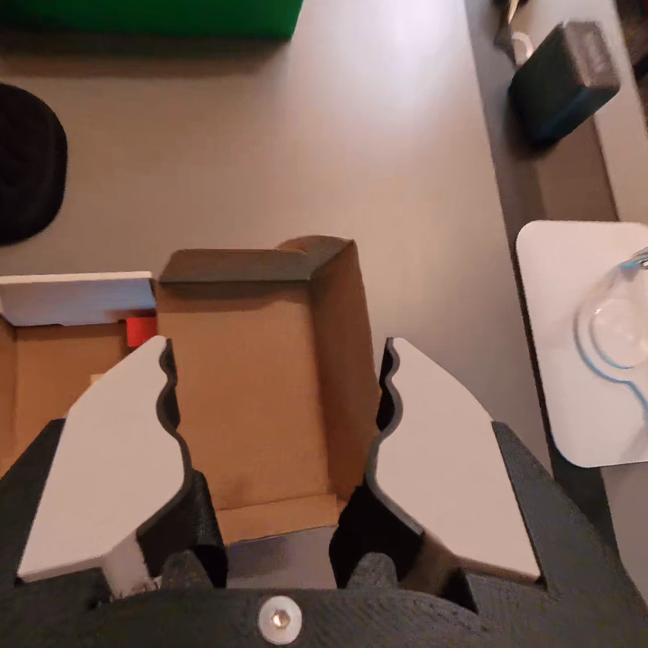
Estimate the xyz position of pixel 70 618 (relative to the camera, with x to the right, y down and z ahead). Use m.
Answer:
(-0.036, 0.042, 0.045)

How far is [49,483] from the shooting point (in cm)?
6.4

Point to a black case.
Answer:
(563,81)

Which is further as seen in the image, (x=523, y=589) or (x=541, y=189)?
(x=541, y=189)

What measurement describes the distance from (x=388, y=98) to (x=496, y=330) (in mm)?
243

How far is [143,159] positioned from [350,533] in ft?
1.098

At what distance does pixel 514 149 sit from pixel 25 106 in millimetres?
434

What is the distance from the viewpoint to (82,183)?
0.289 meters

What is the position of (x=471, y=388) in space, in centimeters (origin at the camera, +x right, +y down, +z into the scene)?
(12.2, 5.7, 33.3)

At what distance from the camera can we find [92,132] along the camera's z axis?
303 mm

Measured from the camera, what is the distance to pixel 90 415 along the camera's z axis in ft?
0.267

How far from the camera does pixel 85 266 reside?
0.892 feet

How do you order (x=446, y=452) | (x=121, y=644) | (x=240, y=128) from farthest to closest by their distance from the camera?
(x=240, y=128)
(x=446, y=452)
(x=121, y=644)

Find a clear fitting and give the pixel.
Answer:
[606,341]

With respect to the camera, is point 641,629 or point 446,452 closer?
point 641,629

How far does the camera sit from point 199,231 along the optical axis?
305mm

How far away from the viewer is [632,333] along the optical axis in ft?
1.249

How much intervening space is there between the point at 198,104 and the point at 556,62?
321mm

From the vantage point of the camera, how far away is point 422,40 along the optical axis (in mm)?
426
